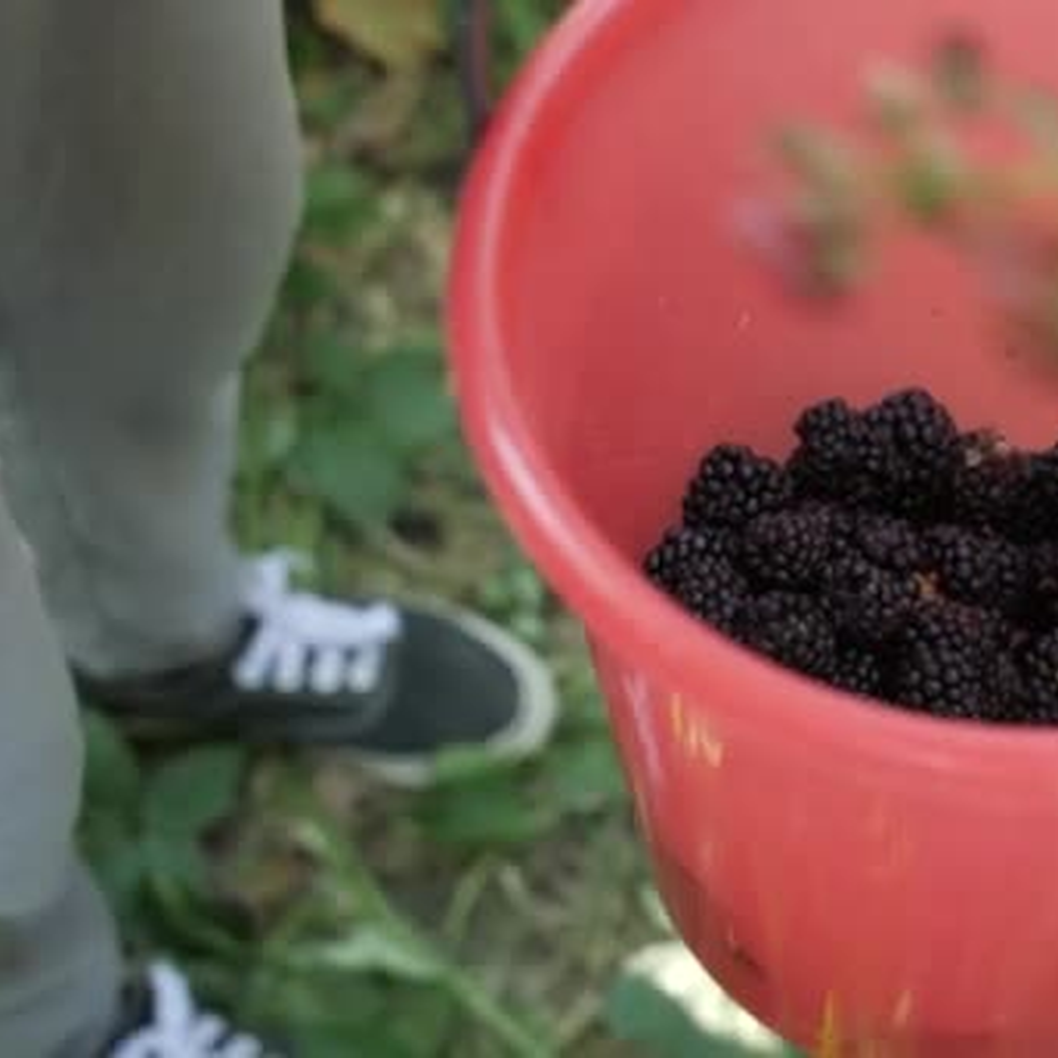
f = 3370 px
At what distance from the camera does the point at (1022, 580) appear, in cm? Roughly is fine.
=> 132
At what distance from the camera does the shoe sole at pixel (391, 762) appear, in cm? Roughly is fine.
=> 155
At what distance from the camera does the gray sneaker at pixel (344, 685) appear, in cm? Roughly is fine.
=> 153
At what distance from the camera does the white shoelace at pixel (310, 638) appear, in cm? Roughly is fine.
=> 154
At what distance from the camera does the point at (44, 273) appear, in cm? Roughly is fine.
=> 128
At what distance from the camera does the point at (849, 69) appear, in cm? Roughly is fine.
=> 132
